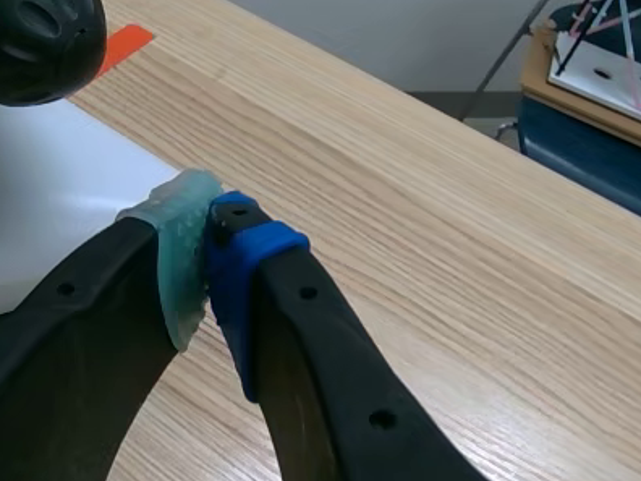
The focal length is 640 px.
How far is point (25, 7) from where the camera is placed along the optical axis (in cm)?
15.6

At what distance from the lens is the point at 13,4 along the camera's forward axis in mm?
155

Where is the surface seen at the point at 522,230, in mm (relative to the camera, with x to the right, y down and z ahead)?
(107, -6, 347)

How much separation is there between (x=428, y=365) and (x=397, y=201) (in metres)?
0.093

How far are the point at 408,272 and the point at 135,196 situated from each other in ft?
0.455

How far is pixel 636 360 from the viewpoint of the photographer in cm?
31.3

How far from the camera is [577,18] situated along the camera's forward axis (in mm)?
975

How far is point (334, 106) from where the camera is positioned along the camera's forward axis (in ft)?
1.232

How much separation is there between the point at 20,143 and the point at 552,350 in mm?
249

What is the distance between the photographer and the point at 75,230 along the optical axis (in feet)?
0.742

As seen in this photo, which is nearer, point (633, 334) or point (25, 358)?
point (25, 358)

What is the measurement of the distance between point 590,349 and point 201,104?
9.27 inches

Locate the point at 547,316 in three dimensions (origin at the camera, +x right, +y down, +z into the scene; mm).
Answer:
(109, 36, 317)

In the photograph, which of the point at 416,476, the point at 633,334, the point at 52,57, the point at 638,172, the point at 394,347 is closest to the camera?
the point at 416,476

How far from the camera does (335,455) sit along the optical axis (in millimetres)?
66

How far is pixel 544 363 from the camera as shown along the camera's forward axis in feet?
0.983

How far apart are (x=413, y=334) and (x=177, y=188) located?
0.191 meters

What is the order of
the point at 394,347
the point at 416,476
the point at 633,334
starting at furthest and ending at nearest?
the point at 633,334 > the point at 394,347 > the point at 416,476

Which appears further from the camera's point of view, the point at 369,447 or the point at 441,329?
the point at 441,329

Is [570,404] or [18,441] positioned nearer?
[18,441]

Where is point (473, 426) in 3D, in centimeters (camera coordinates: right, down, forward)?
(6.3, 7.7, 27.2)

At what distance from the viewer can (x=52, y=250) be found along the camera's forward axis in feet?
0.727

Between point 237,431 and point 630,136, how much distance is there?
0.857 meters
